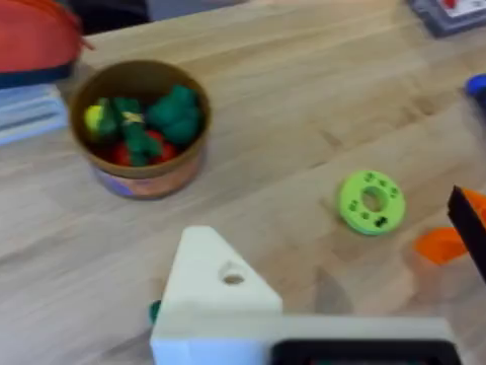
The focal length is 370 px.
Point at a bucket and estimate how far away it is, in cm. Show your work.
Location: (142, 80)
Opposite edges: (139, 61), (139, 198)
Apparent size = 198 - 61 = 137 px
Actual size ~ 15.0 cm
Distance from the camera = focal length * actual size / apparent size = 370 * 15.0 / 137 = 40.5 cm
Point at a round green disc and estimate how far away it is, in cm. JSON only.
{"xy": [371, 222], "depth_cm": 46.5}
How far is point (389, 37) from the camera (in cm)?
65.6
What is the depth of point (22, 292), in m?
0.368
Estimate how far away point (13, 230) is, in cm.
39.2
